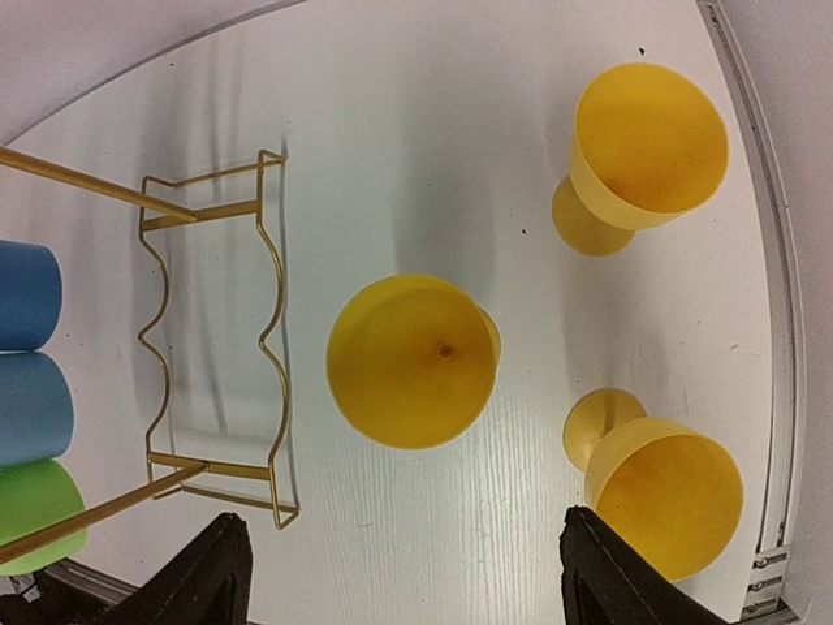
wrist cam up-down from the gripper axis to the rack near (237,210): Up by 0.6 centimetres
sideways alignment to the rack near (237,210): Left by 14.5 centimetres
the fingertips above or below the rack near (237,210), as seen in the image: Below
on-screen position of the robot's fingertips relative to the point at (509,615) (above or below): Above
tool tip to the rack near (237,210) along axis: 31.0 centimetres
